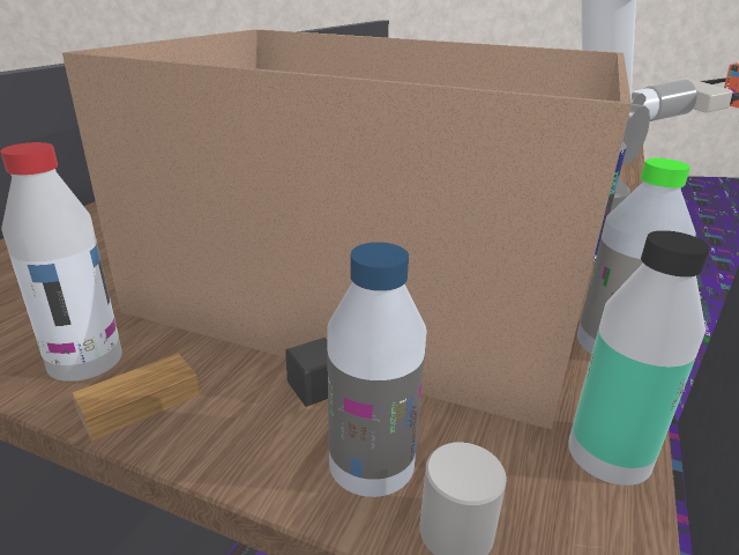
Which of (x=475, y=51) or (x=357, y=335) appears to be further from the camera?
(x=475, y=51)

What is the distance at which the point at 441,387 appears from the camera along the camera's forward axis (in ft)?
1.318

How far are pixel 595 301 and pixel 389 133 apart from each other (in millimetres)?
233

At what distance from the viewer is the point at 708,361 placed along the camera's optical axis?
1552 millimetres

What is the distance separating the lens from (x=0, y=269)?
22.21 inches

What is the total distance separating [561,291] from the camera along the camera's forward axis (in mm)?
335

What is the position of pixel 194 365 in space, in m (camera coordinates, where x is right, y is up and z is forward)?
(-0.138, -0.070, 0.434)

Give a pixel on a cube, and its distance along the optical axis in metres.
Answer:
(308, 370), 0.382 metres

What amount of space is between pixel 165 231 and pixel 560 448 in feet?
1.092

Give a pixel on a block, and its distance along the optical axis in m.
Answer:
(135, 396), 0.374 m

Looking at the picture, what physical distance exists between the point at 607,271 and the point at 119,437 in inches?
14.78

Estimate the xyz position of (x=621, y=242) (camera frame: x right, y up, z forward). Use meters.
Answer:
(0.189, 0.026, 0.412)

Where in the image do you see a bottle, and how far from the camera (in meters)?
[374, 375], 0.285 meters

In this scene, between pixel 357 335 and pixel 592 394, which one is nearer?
pixel 357 335

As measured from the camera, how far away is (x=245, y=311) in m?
0.441

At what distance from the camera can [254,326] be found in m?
0.445

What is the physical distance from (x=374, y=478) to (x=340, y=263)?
0.145m

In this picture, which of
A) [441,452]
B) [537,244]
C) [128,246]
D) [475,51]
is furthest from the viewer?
[475,51]

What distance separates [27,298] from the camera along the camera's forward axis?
1.261 feet

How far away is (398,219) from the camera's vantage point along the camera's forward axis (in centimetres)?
35.4

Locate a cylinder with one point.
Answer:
(461, 500)
